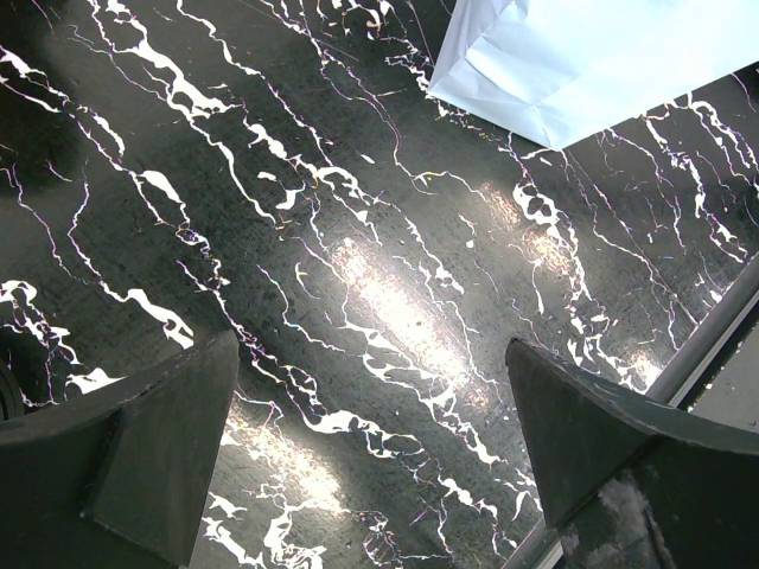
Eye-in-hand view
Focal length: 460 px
how far is the bag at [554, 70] in front of gripper along the direction its pointing
In millimetres, please. A rough figure will do. Leave out the unit. Answer: 189
Find the left/right offset of the bag relative to the tips of the gripper. In millimetres, please. A rough figure will do. Leave out the unit. Count right as positive. Answer: 102
